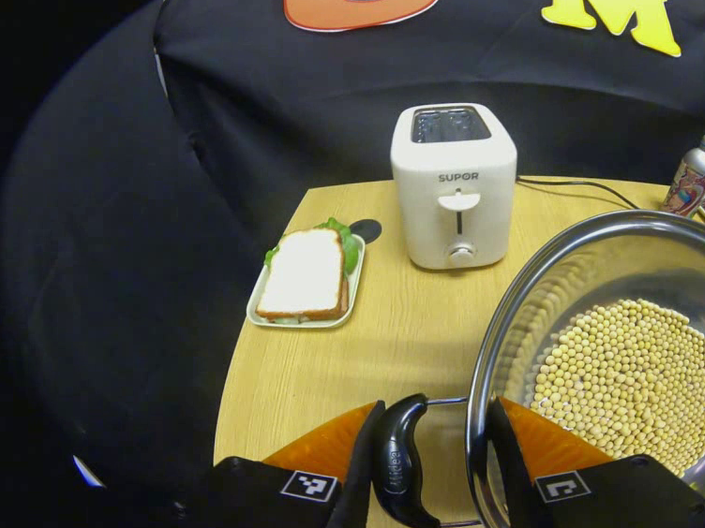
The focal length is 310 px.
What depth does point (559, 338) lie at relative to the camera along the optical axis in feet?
0.478

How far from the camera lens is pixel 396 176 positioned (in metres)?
0.255

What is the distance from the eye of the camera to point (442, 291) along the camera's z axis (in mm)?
307

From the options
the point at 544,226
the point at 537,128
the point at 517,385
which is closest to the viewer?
the point at 517,385

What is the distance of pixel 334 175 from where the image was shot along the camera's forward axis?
570 millimetres

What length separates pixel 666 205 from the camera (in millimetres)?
263

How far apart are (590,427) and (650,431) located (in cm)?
4.4

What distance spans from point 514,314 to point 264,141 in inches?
22.31

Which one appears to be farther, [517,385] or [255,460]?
[255,460]

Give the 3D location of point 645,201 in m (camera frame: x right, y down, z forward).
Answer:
(0.478, -0.137, 0.315)

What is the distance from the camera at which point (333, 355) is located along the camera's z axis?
0.940 feet

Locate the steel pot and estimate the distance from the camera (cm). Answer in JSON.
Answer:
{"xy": [636, 364], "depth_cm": 11.0}

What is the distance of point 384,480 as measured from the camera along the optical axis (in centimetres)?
8.0

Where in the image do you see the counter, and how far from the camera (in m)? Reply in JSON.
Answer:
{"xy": [402, 330], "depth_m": 0.287}

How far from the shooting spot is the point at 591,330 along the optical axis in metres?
0.139

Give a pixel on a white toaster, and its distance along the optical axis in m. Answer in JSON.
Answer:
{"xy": [454, 185], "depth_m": 0.232}

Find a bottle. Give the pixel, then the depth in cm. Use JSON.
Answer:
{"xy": [690, 177], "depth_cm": 19.0}

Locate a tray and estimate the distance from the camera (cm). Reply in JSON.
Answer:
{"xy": [328, 323], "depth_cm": 29.8}

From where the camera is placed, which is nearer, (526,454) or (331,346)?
(526,454)

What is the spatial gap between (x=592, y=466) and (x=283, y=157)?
625 mm

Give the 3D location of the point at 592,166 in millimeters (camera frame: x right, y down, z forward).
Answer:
(458, -241, 430)

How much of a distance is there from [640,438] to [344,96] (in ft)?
1.966
